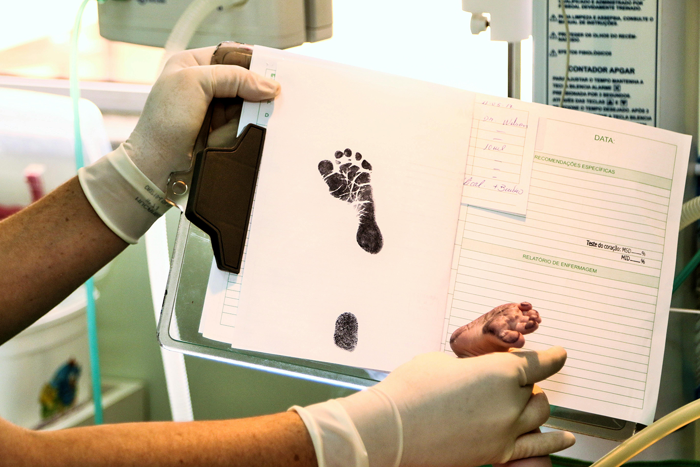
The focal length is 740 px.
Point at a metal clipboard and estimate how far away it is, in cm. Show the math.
Location: (199, 269)
Endpoints: (168, 196), (626, 437)
Span in the image = sqrt((626 - 168)^2 + (437 - 196)^2) = 518 px
Real span: about 36.2 cm
Depth = focal length * real span / span in the image = 740 * 36.2 / 518 = 51.7 cm
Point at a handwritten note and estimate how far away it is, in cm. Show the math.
Location: (500, 155)
Endpoints: (497, 209), (502, 99)
Span in the image = sqrt((502 - 497)^2 + (209 - 99)^2) = 110 px
Real span: about 7.7 cm
Depth = focal length * real span / span in the image = 740 * 7.7 / 110 = 51.8 cm
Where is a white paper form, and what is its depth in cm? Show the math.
Location: (585, 256)
Endpoints: (582, 410), (591, 116)
Span in the image = sqrt((591 - 582)^2 + (410 - 116)^2) = 294 px
Real span: about 20.1 cm
Depth = focal length * real span / span in the image = 740 * 20.1 / 294 = 50.6 cm
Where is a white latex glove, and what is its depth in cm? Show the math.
Location: (164, 139)
Endpoints: (101, 218), (222, 65)
Span in the image = sqrt((222 - 101)^2 + (218 - 65)^2) = 195 px
Real span: about 14.1 cm
Depth = focal length * real span / span in the image = 740 * 14.1 / 195 = 53.5 cm
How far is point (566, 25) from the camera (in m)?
0.554
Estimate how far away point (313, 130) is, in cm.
51.5
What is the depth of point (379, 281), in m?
0.501
